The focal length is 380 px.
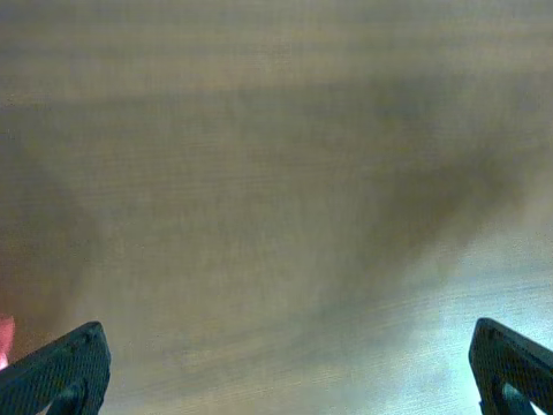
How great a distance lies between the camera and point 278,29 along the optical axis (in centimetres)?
39.2

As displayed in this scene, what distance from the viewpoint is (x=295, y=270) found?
14.08 inches

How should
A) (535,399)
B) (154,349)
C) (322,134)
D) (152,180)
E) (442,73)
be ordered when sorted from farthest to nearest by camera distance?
1. (442,73)
2. (322,134)
3. (152,180)
4. (154,349)
5. (535,399)

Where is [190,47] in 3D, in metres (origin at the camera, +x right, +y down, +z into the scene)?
(-0.085, -0.158, 0.374)

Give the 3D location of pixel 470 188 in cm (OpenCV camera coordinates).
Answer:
(21.3, -2.1, 40.0)

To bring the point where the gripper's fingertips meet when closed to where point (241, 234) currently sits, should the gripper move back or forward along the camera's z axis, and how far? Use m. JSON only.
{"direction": "forward", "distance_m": 0.260}

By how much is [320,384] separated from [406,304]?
0.373 ft

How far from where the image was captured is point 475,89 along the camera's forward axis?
1.375 feet

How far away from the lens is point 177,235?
347mm

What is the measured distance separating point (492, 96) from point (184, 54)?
345 millimetres

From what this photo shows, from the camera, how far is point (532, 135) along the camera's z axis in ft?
1.386

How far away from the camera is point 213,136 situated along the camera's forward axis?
0.365m

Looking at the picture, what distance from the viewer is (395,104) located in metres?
0.401

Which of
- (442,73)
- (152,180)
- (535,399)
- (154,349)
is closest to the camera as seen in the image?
(535,399)

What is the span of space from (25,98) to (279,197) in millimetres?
246

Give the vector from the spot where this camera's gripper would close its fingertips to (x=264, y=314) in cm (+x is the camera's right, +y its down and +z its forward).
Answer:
(-1.4, 6.5, 25.2)

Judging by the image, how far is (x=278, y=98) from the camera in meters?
0.381

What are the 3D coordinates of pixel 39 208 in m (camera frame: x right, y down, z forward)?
(-0.206, 0.001, 0.332)

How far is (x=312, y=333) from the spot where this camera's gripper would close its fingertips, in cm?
27.1

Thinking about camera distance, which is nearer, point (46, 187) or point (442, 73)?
point (46, 187)

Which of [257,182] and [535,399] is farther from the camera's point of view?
[257,182]

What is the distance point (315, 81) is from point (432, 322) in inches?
10.83

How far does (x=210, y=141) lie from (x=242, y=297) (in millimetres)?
152

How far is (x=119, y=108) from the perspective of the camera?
0.355 metres

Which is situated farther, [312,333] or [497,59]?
[497,59]

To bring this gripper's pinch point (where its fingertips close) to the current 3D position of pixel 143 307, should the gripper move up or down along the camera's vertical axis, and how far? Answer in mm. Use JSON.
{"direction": "down", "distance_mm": 54}
